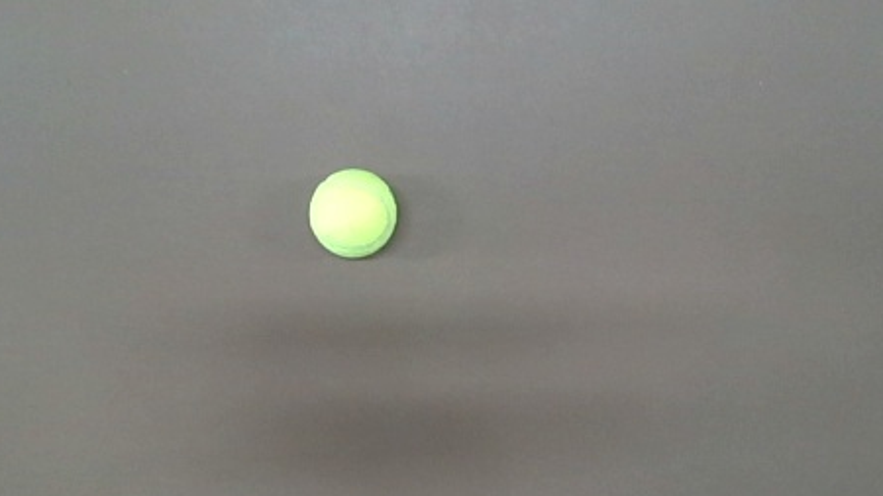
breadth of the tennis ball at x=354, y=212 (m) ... 0.064
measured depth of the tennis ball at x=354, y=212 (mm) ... 555
